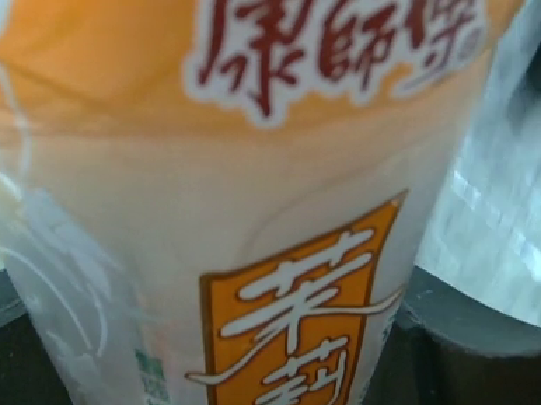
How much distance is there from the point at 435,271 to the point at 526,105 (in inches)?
5.10

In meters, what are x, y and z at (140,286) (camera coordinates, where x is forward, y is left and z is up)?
(0.061, 0.014, -0.009)

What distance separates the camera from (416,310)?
8.4 cm

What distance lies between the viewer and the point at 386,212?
0.064 metres

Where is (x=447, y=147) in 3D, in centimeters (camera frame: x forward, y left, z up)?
(6.4, -2.1, 0.6)

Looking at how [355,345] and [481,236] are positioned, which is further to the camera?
[481,236]

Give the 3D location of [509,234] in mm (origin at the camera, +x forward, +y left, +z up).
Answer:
(347, -148, -20)

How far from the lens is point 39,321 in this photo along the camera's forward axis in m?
0.076

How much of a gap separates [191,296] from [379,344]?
0.119 ft

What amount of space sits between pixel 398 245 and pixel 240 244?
2.3 cm

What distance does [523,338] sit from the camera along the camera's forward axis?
0.069m

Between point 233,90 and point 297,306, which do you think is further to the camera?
point 297,306

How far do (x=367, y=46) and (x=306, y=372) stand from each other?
0.048 meters

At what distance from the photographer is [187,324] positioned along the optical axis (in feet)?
0.211

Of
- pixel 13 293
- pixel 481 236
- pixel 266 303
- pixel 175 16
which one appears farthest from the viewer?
pixel 481 236

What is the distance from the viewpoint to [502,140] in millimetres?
358

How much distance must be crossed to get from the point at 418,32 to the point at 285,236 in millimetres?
24

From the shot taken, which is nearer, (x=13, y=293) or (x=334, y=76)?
(x=334, y=76)

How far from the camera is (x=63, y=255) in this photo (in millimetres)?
61

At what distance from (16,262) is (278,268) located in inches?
1.28

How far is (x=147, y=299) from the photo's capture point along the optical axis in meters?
0.062

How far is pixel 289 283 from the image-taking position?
0.209 feet

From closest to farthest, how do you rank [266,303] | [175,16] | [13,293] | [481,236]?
[175,16] < [266,303] < [13,293] < [481,236]
